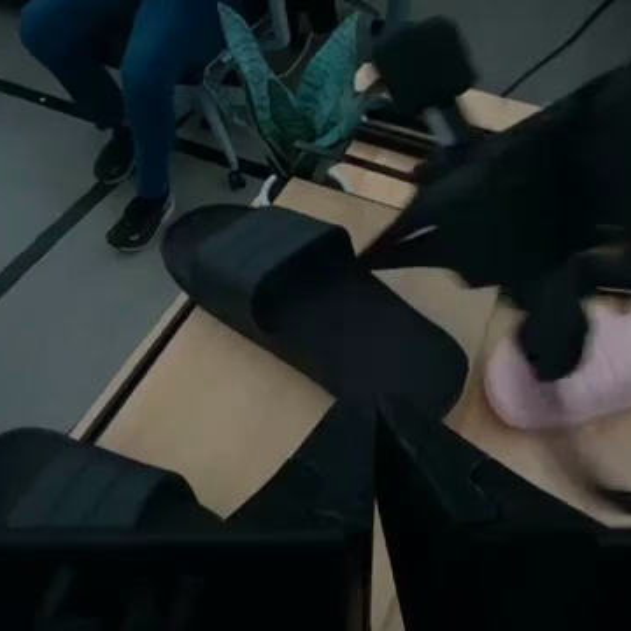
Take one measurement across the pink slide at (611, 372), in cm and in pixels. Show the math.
Actual size ≈ 9.2 cm
Endpoints: (593, 310), (623, 410)
Size in pixels = sqrt((623 - 593)^2 + (410 - 310)^2) = 104 px
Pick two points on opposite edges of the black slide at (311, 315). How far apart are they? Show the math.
Actual size ≈ 9.1 cm
Endpoints: (283, 359), (353, 252)
Size in pixels = sqrt((353 - 283)^2 + (359 - 252)^2) = 128 px
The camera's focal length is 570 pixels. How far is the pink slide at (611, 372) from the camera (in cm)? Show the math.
Depth = focal length * actual size / size in pixels = 570 * 9.2 / 104 = 50.4 cm
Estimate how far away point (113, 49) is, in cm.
155.2
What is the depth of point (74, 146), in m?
2.030
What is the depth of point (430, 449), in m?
0.078
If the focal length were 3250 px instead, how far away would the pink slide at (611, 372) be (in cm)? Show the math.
Depth = focal length * actual size / size in pixels = 3250 * 9.2 / 104 = 287.5 cm
